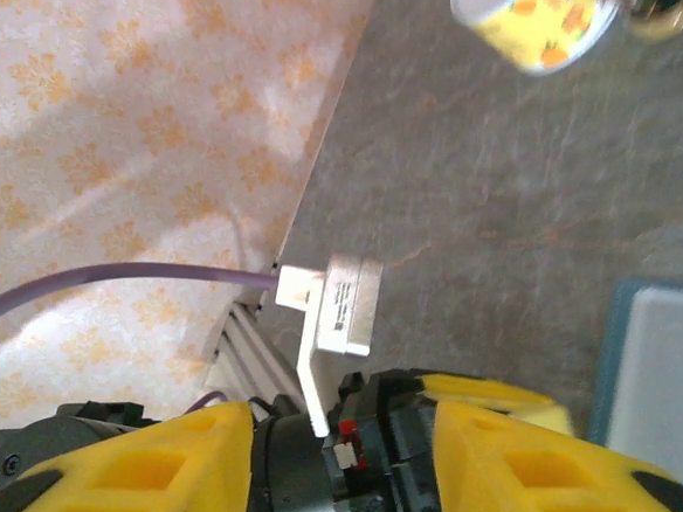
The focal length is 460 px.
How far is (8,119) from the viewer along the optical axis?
1.516 ft

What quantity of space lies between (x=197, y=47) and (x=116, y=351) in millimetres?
385

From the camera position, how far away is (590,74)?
258mm

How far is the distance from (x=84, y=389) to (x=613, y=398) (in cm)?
58.9

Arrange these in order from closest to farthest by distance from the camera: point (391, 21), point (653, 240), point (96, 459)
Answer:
1. point (96, 459)
2. point (653, 240)
3. point (391, 21)

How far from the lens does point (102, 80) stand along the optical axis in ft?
1.607

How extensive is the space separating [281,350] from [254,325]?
0.086m

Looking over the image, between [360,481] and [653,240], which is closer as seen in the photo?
[360,481]

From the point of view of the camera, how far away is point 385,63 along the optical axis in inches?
17.96

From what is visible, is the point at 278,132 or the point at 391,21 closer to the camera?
the point at 391,21

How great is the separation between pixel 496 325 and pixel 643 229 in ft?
0.302

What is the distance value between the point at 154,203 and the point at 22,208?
13.4cm

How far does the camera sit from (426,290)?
323mm

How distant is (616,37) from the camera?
9.82 inches

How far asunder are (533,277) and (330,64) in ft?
1.484

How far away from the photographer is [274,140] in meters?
0.594

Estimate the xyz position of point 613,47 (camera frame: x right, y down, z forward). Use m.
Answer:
(0.151, -0.116, 0.249)

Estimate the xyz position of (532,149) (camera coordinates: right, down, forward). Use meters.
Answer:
(0.117, -0.066, 0.278)

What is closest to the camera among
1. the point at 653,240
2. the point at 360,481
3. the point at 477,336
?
the point at 360,481

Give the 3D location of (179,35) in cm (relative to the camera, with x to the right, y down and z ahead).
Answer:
(-18.3, -24.9, 51.1)

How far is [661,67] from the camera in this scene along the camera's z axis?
0.738ft

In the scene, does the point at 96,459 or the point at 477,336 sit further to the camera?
the point at 477,336

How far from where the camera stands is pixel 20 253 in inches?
19.61
